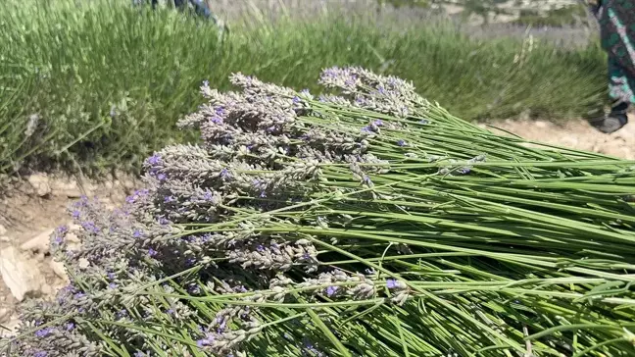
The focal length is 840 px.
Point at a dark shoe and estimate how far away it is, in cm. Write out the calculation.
Location: (612, 120)
Edge pixels: (598, 129), (627, 109)
Span in the image = √((627 − 598)² + (129 − 109)²) = 35 px
True span ≈ 21.0 cm
Distance = focal length × true span ÷ span in the image = 840 × 21.0 ÷ 35 = 504.0 cm
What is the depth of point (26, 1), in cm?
347.7
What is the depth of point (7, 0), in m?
3.461
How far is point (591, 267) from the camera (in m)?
2.367
